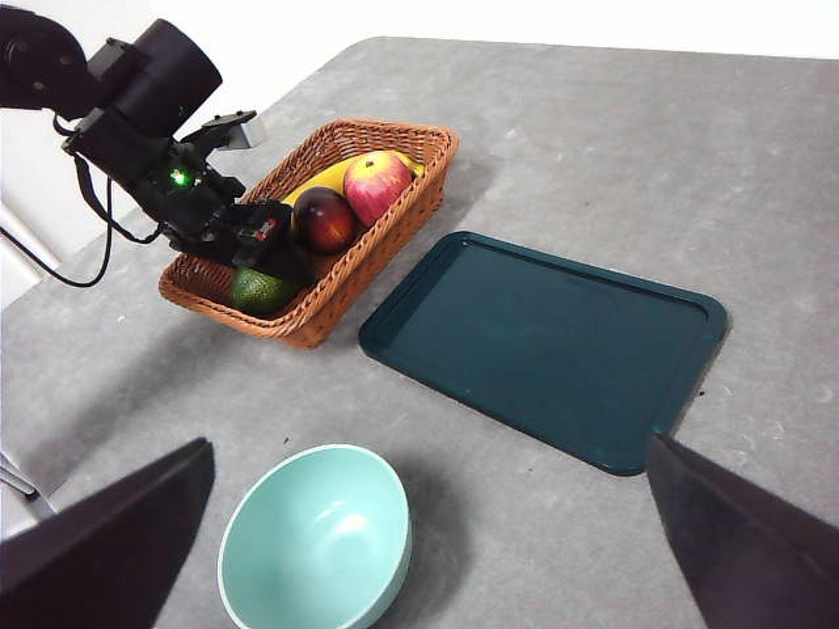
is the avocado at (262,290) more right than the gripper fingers No
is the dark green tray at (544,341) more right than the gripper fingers Yes
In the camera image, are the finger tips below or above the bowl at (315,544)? Above
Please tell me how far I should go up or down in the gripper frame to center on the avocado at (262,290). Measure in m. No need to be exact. Down by 0.10 m
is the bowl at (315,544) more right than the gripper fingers No
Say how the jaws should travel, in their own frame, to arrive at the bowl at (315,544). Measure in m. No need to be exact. Left by 0.08 m, down by 0.22 m, forward by 0.21 m
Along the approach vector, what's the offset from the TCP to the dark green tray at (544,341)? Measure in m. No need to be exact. 0.33 m
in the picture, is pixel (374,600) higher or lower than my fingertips Lower
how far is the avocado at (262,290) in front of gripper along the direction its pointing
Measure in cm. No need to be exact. 41 cm
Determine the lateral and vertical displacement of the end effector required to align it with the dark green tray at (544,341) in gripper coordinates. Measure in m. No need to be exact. Right by 0.09 m, down by 0.12 m
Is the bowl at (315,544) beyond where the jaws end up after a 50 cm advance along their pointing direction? No
